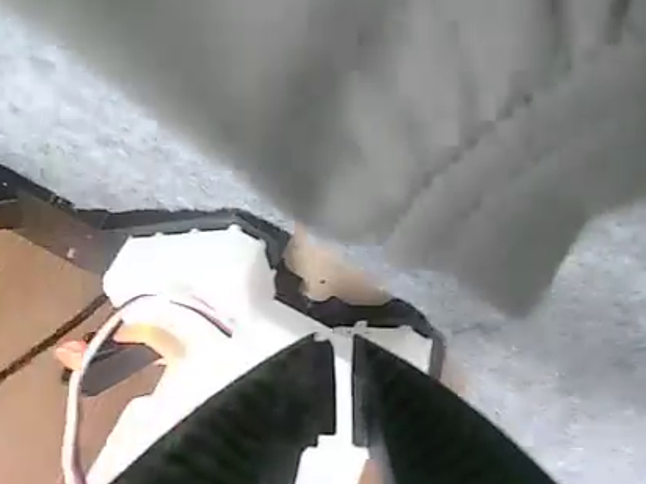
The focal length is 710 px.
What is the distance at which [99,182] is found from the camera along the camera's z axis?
0.200 metres

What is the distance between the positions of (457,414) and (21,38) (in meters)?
0.121

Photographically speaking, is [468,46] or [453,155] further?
[453,155]

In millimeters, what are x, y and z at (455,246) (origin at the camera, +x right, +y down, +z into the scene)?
(30, 1, 159)

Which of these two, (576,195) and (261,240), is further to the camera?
(261,240)

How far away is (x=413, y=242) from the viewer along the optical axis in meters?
0.163

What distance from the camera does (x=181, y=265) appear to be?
19.6 cm

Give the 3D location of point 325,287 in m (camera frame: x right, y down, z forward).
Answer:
(0.001, 0.013, 0.202)

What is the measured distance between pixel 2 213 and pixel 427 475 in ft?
0.602

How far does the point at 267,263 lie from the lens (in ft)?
0.628

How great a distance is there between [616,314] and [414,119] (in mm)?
68

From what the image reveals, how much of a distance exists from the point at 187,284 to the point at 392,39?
0.101 metres

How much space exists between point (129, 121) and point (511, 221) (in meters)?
0.090

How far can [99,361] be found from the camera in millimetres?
221

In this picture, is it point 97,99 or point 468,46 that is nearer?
point 468,46

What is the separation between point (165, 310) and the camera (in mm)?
206

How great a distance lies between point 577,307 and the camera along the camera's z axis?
6.38 inches

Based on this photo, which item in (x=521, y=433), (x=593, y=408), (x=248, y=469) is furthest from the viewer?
(x=521, y=433)

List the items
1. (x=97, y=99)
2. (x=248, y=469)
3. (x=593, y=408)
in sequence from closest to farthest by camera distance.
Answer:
(x=248, y=469) < (x=97, y=99) < (x=593, y=408)

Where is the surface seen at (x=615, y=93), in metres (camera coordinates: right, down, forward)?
(0.046, -0.023, 0.110)

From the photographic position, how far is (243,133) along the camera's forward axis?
154mm

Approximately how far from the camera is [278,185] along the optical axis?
16.5cm

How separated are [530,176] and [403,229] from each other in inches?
1.43
